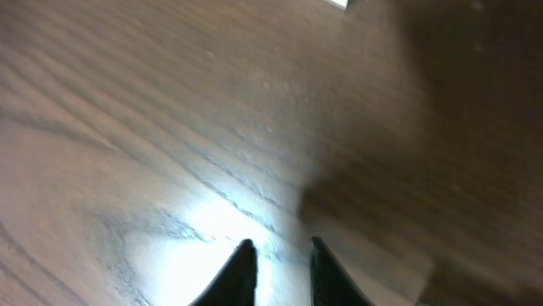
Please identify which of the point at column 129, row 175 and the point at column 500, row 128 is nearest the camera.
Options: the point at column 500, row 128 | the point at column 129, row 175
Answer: the point at column 500, row 128
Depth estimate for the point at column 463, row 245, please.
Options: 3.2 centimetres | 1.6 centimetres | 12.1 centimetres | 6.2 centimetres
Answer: 12.1 centimetres
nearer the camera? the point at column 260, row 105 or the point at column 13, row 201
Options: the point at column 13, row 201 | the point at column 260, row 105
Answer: the point at column 260, row 105
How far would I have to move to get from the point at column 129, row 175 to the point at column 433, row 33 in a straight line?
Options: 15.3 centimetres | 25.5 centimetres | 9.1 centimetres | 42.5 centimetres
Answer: 15.3 centimetres
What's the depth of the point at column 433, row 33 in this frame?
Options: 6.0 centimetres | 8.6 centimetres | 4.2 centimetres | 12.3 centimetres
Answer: 12.3 centimetres
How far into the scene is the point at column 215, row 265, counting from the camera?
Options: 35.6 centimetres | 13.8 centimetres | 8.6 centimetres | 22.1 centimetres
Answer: 13.8 centimetres
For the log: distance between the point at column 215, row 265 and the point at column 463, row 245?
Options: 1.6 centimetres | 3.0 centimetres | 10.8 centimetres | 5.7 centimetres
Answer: 10.8 centimetres
